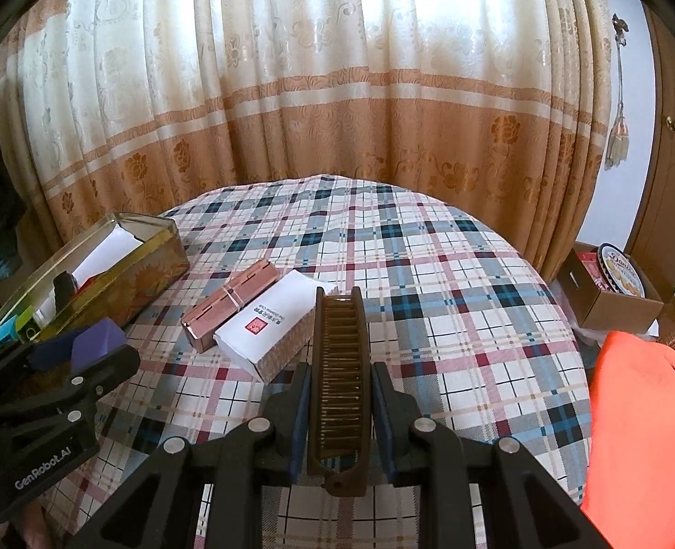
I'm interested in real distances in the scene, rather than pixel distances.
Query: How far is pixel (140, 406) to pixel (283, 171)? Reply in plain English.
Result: ~21.5 inches
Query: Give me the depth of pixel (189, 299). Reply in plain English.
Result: Looks like 8.9 inches.
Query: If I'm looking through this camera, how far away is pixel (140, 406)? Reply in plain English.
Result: Somewhere near 5.6 inches.
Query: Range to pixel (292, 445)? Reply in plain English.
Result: I'd say 2.7 inches.
